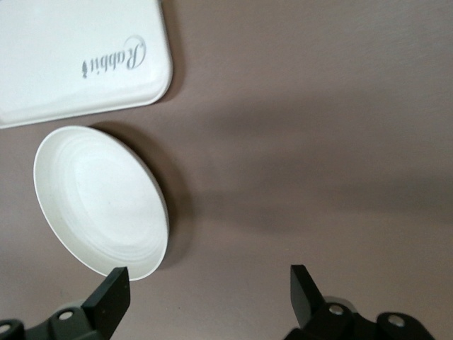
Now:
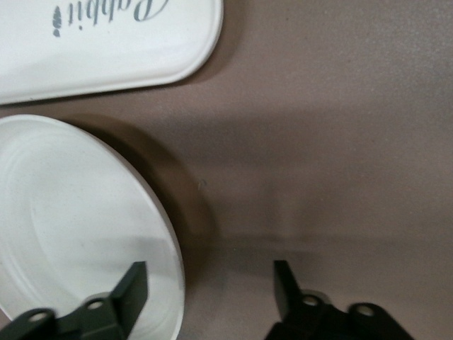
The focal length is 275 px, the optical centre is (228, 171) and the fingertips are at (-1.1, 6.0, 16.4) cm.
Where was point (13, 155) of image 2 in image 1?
[64, 150]
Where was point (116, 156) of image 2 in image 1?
[125, 148]
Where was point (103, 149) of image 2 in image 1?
[117, 143]
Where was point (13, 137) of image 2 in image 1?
[63, 139]
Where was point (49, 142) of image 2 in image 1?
[85, 140]
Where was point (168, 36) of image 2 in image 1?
[146, 77]
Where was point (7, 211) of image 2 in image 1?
[62, 185]
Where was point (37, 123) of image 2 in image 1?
[78, 130]
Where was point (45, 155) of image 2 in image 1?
[83, 149]
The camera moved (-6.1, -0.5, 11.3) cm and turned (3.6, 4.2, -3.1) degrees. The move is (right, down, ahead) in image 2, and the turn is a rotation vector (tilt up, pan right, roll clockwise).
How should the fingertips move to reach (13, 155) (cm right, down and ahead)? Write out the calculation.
Same point in image 1: (64, 150)
Lens distortion: small
Without the rotation = (64, 150) rotated by (-3.6, -4.2, 3.1) degrees = (37, 157)
Disparity in x = 37 - 13 = 24 px
Pixels from centre = 37 - 228 = -191 px
Depth = (focal length · move right - pixels from centre · move ahead) / disparity = (275 · (-6.1) - (-191) · 11.3) / 24 = (-1677.5 - (-2158.3)) / 24 = 480.8 / 24 = 20.0 cm
Right of the camera ≈ -15.9 cm
Down from the camera ≈ -1.2 cm
From the fingertips = (right, down, depth) - fingertips = (-15.9, -1.2, 20.0) - (-1.1, 6.0, 16.4) = (-14.8, -7.2, 3.6) cm
Between the fingers? no
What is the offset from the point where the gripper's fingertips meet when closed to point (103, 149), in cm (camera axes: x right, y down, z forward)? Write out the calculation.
Same point in image 1: (117, 143)
Lens distortion: small
Without the rotation = (117, 143) rotated by (-3.6, -4.2, 3.1) degrees = (95, 153)
Disparity in x = 95 - 103 = -8 px, too small to triangulate
Estimated depth ≈ 15.9 cm
Right of the camera = (x - centre x) · depth / focal length = (103 - 228) · 15.9 / 275 = -7.2 cm
Down from the camera = (y - centre y) · depth / focal length = (149 - 171) · 15.9 / 275 = -1.3 cm
From the fingertips = (right, down, depth) - fingertips = (-7.2, -1.3, 15.9) - (-1.1, 6.0, 16.4) = (-6.1, -7.3, -0.5) cm
Between the fingers? no
